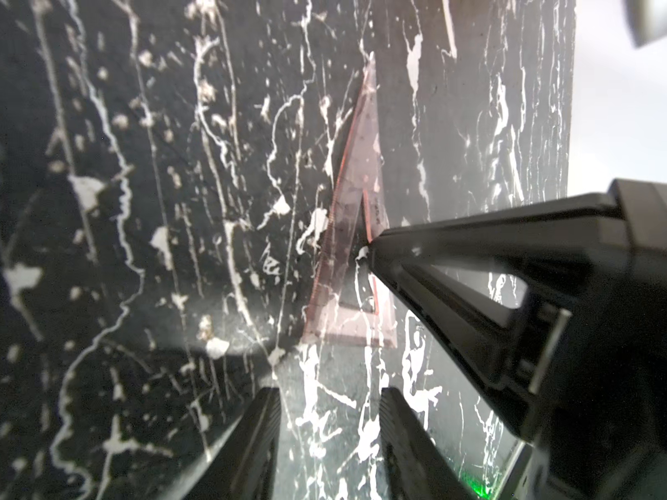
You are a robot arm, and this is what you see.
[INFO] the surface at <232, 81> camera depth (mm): 86
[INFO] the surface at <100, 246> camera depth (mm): 69
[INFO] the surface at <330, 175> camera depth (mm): 114
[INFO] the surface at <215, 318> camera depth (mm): 89
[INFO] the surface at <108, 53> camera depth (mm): 66
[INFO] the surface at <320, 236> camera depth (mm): 114
